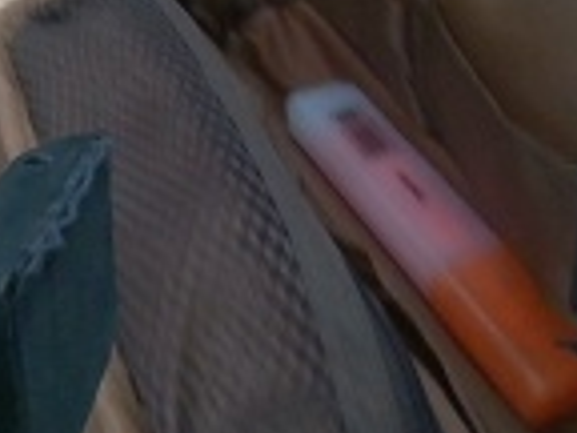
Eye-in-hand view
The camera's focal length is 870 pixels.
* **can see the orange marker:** Y
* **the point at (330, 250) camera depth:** 18.9 centimetres
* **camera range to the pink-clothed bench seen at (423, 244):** No pink-clothed bench visible
